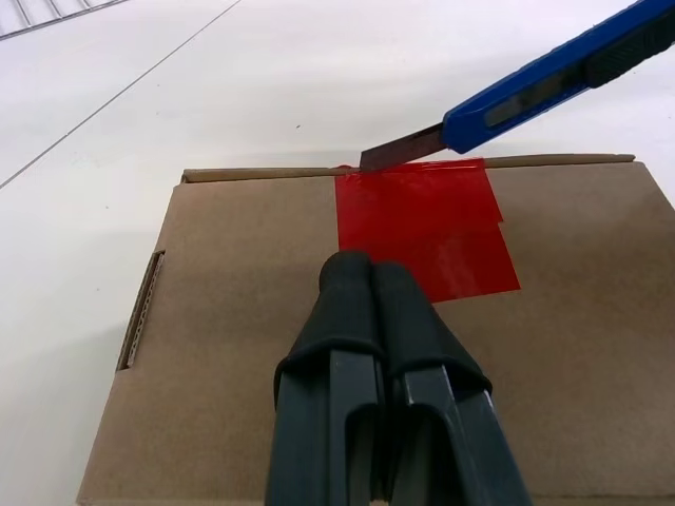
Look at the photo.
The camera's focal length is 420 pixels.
Find the true width of the red tape. -> 4.9 cm.
Is it the box or the red tape that's farther from the camera? -> The red tape.
